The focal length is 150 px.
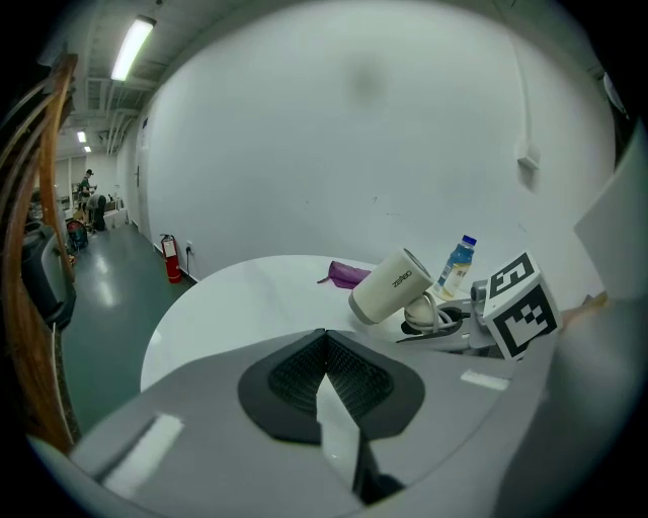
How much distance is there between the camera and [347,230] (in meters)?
0.570

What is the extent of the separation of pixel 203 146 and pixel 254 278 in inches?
41.15

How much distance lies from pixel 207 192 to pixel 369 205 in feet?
3.145

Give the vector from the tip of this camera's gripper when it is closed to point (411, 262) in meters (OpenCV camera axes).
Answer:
(0.099, -0.046, 0.063)

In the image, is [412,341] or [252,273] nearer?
[412,341]

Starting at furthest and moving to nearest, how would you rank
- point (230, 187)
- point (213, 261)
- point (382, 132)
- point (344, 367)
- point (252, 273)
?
point (213, 261) → point (230, 187) → point (382, 132) → point (252, 273) → point (344, 367)

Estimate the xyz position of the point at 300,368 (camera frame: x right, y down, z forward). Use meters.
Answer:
(-0.014, 0.063, 0.074)

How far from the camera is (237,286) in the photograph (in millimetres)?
285

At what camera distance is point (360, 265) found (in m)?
0.508

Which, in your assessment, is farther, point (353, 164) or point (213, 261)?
point (213, 261)

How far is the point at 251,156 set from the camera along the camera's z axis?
23.90 inches

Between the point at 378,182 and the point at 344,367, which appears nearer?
the point at 344,367

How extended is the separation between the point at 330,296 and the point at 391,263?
0.554ft

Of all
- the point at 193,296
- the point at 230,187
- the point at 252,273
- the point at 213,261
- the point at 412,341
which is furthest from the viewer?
the point at 213,261

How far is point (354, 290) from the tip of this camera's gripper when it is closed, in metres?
0.121

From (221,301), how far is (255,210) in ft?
1.850

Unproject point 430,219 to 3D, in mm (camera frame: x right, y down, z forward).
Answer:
(368, -129, 460)

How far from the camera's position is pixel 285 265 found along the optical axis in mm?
401

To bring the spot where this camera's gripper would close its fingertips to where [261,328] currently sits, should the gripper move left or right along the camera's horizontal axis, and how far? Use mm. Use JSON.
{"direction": "left", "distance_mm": 105}

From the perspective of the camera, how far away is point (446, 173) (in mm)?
394

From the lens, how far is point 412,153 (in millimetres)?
413

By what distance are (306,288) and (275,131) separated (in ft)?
2.190

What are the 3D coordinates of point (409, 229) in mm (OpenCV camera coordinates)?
(300, -96, 495)

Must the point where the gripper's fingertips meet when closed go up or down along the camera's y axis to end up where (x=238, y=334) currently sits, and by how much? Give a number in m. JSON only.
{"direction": "down", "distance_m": 0.062}

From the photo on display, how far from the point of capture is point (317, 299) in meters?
0.303

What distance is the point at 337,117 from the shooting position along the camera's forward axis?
0.448 metres

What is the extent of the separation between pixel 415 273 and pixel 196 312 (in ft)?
1.083
